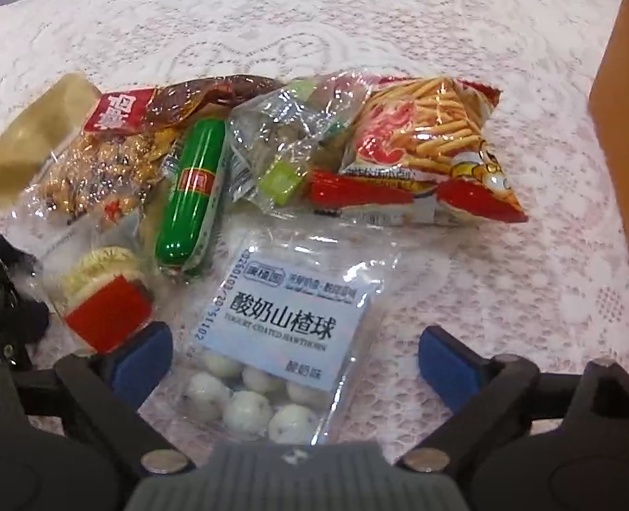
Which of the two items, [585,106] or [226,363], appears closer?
[226,363]

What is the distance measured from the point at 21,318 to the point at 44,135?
0.104 m

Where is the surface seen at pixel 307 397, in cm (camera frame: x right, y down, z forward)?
(-0.2, 4.7, 14.1)

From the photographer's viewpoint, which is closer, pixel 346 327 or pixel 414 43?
pixel 346 327

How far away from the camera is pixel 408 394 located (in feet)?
0.483

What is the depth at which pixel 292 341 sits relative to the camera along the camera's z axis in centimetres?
14.9

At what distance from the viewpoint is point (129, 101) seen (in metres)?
0.225

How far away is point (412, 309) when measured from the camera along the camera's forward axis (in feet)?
0.540

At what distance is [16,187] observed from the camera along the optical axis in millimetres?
188

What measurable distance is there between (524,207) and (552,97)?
0.100 m

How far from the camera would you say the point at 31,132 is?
194 mm

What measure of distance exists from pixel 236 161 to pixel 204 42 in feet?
0.507

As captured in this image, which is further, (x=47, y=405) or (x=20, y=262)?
(x=20, y=262)

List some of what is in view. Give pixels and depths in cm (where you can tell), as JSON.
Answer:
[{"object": "clear wrapped snack", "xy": [286, 141]}, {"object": "pink lace cloth", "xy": [304, 16]}, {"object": "peanut bag", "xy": [101, 171], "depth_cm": 18.4}, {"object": "round cracker pack", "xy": [107, 296], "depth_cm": 14.4}, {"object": "green sausage", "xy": [191, 195], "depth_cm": 17.5}]

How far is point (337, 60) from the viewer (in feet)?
0.845

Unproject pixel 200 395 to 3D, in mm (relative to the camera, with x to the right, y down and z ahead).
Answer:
(-38, 47, 140)

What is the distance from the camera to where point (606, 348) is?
14.9 centimetres

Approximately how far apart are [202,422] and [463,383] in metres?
0.086
